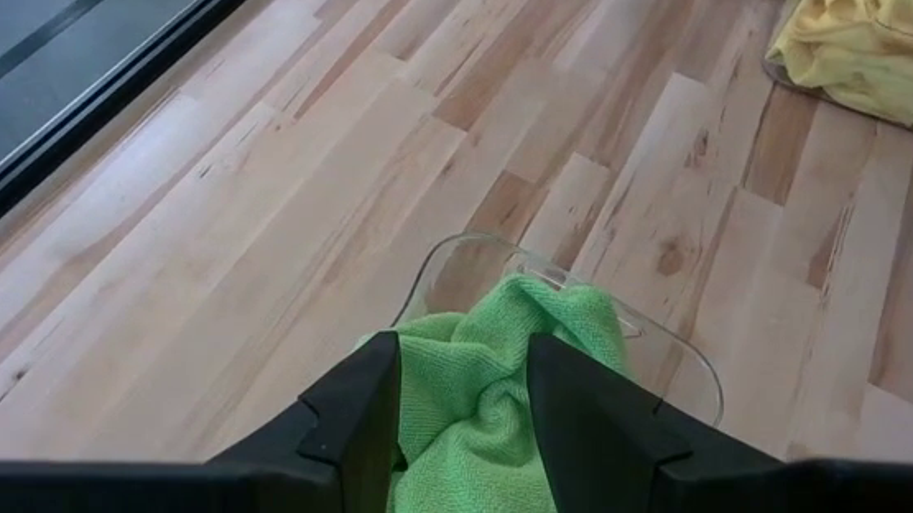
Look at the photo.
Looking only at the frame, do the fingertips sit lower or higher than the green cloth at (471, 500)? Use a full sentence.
The fingertips are higher in the frame.
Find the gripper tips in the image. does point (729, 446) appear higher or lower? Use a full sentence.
In the image, point (729, 446) appears lower than the gripper tips.
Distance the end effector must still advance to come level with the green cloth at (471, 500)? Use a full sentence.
The fingertips would come level with the green cloth at (471, 500) after a forward move of 91 mm.
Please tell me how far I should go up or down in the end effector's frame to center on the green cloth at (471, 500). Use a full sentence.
In the gripper frame, the vertical correction needed to align with the green cloth at (471, 500) is 123 mm down.
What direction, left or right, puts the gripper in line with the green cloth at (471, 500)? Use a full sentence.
The green cloth at (471, 500) lies to the gripper's right.
